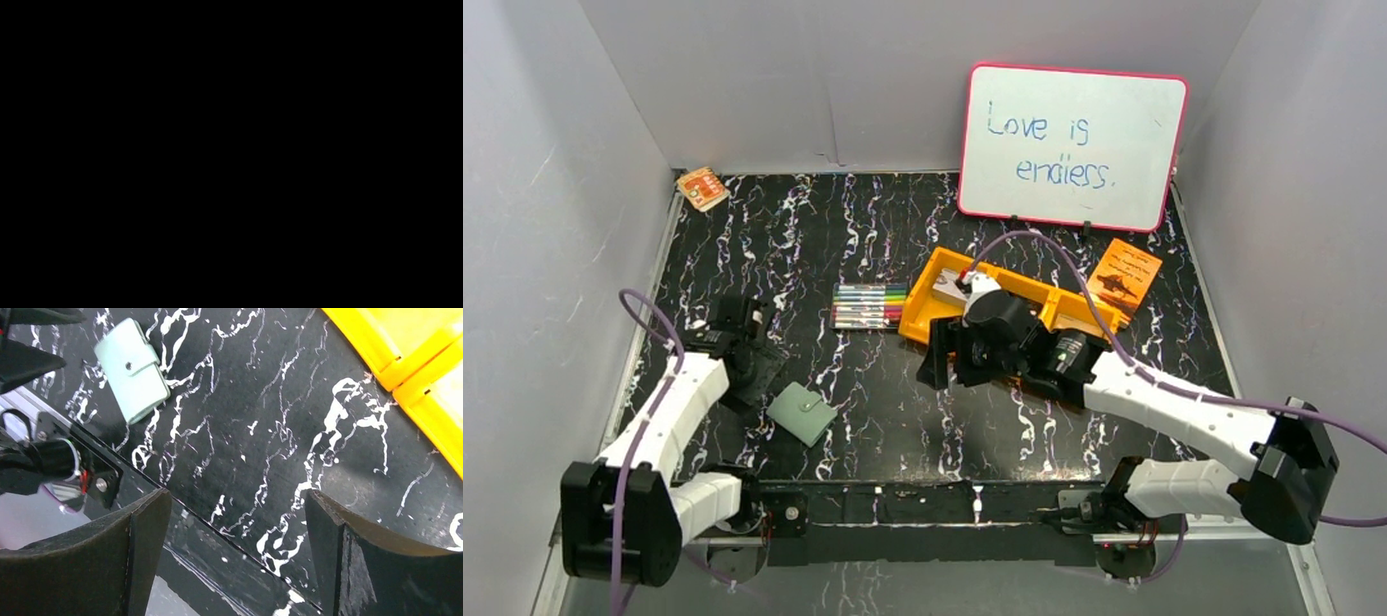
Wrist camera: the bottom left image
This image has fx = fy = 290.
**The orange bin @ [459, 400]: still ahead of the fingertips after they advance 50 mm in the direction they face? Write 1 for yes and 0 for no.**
1

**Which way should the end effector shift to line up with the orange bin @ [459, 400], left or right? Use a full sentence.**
For alignment with the orange bin @ [459, 400], the direction of travel is right.

